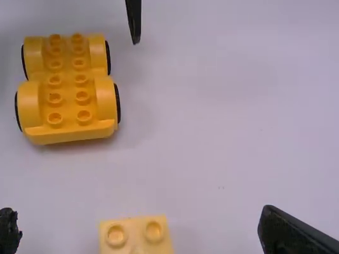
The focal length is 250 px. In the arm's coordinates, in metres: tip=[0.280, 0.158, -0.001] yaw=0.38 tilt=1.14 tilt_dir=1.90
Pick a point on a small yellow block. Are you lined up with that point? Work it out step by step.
Small yellow block: at (137, 251)
Where the gripper would land if lowered straight down: (134, 234)
Gap right in the picture ≈ 0.001 m
Gap up in the picture ≈ -0.007 m
Picture right, in the arm's axes = (cos(yaw), sin(yaw)) = (cos(0.38), sin(0.38)) = (0.929, 0.371)
Picture up, in the arm's axes = (-sin(yaw), cos(yaw)) = (-0.371, 0.929)
Move = gap right × picture right + gap up × picture up = 0.001 × (0.929, 0.371) + (-0.007) × (-0.371, 0.929) = (0.004, -0.006) m
Goal = tip + move = (0.280, 0.158) + (0.004, -0.006) = (0.284, 0.152) m
Distance to move = √(0.004² + (-0.006)²) = 0.007 m
Lined up (within 0.02 m)? 0.007 < 0.02, so yes
